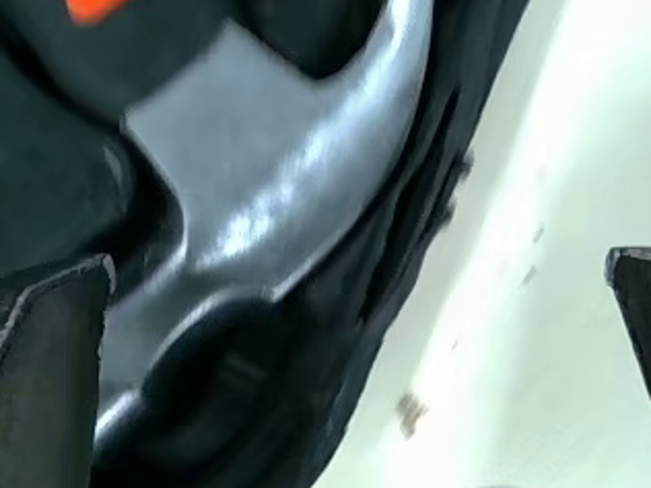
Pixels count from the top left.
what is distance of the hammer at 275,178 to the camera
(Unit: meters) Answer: 0.119
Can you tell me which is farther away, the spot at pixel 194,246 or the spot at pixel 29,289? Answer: spot at pixel 194,246
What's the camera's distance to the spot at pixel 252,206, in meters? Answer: 0.118
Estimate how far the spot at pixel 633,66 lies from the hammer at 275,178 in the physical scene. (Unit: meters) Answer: 0.077
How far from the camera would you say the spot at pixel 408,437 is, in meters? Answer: 0.135
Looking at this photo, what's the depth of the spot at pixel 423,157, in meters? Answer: 0.136
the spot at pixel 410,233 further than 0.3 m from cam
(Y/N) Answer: N
